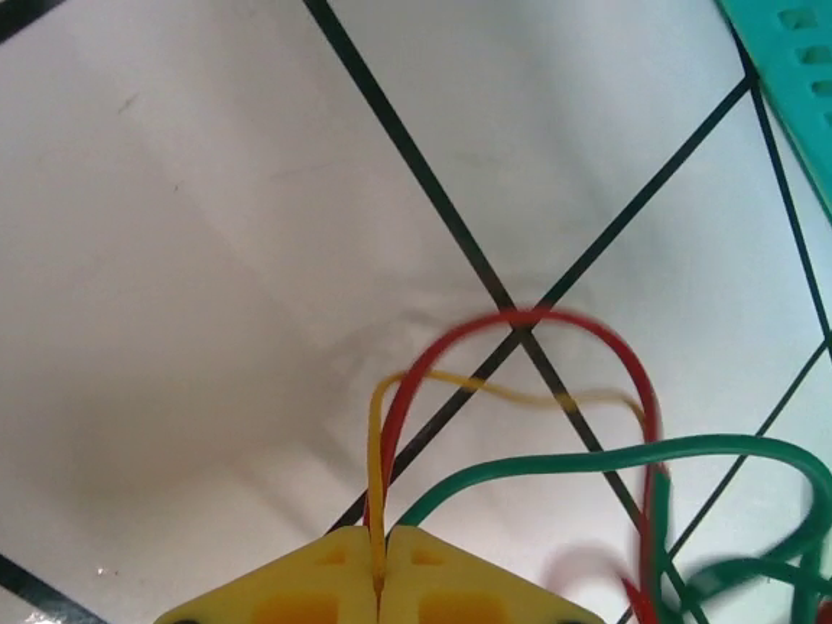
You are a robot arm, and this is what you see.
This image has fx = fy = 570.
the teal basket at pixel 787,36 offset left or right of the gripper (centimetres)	9.5 to the right
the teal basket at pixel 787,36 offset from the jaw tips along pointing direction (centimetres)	8.2
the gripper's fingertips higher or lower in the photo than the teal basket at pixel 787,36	lower
